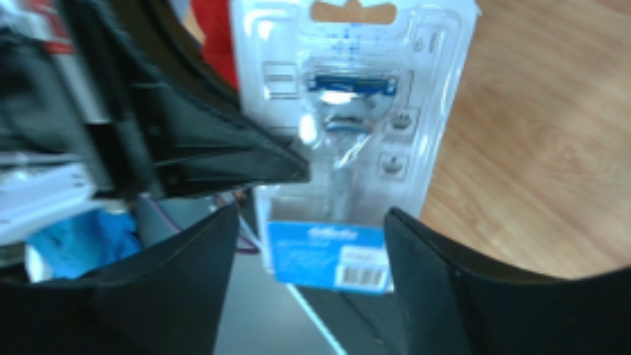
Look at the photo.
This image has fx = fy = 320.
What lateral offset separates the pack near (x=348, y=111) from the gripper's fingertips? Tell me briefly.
Maybe 1.8cm right.
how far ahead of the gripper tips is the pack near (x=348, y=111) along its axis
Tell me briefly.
3.7cm in the pointing direction.
